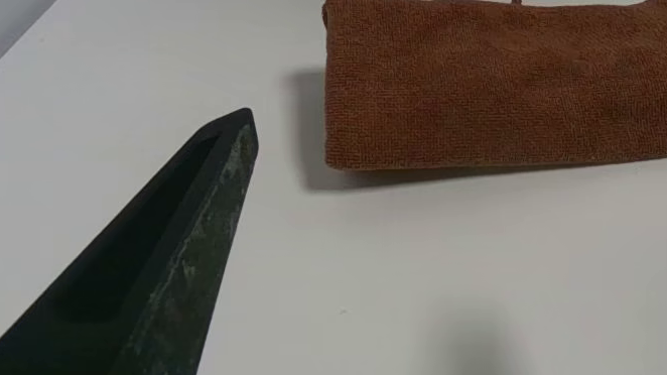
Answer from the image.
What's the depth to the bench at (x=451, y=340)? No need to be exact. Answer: about 21cm
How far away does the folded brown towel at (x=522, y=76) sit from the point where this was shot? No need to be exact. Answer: about 25cm
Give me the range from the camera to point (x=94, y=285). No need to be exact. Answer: about 9cm
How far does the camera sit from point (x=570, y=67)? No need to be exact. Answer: about 25cm
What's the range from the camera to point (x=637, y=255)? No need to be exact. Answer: about 22cm
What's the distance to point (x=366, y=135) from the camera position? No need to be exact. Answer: about 24cm
